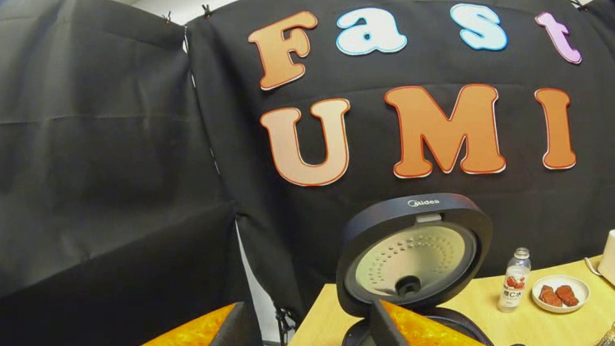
Estimate the distance that separates point (100, 315) and the open rice cooker located at (412, 260). Use a full sentence.
Answer: Measured point to point, point (100, 315) and the open rice cooker located at (412, 260) are 68.0 centimetres apart.
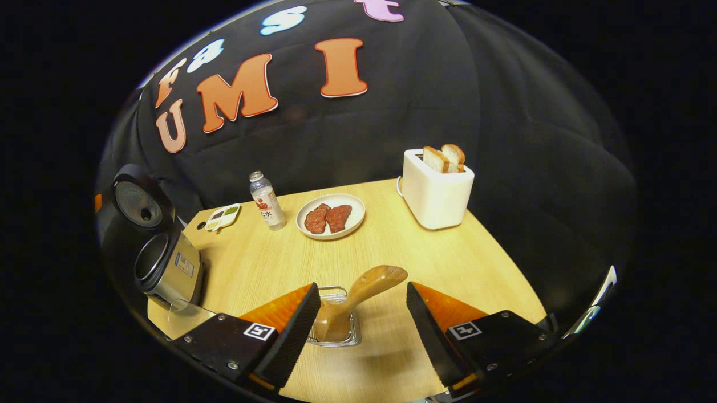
Estimate the distance that separates point (254, 143) and point (466, 276). Use a full sentence.
Answer: Measured point to point, point (254, 143) and point (466, 276) are 78.7 centimetres apart.
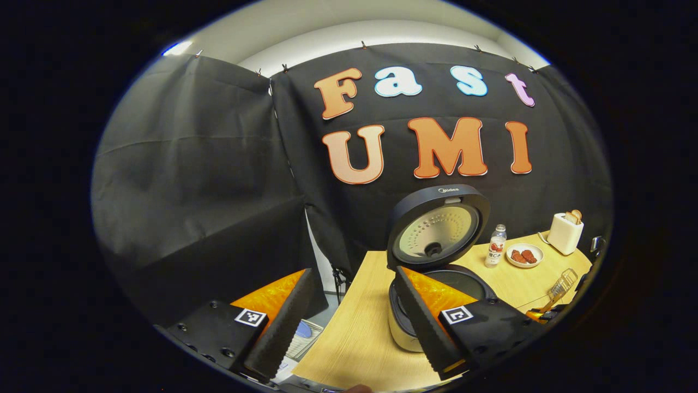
Estimate the distance that separates point (294, 88) and the pale wood-grain table located at (354, 328). Use a full sentence.
Answer: Measured point to point, point (294, 88) and the pale wood-grain table located at (354, 328) are 135.3 centimetres apart.
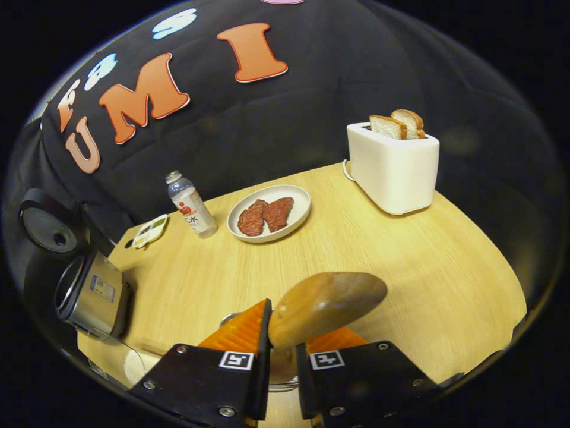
Estimate the distance that separates the bottle located at (190, 205) and the toaster located at (392, 163). Use a full sentence.
Answer: Measured point to point, the bottle located at (190, 205) and the toaster located at (392, 163) are 40.4 centimetres apart.
